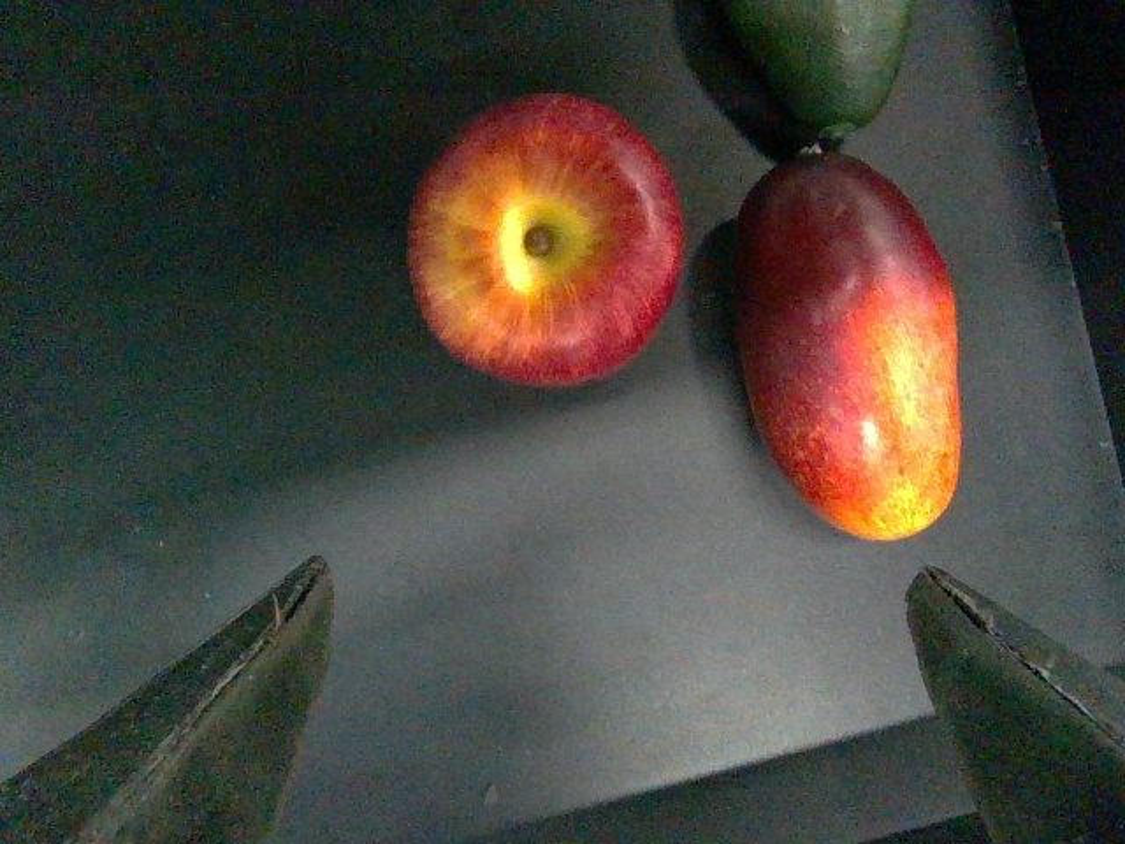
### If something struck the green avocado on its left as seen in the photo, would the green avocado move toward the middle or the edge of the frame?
the edge

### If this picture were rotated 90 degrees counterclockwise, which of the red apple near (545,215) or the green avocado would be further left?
the green avocado

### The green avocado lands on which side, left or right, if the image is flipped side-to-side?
left

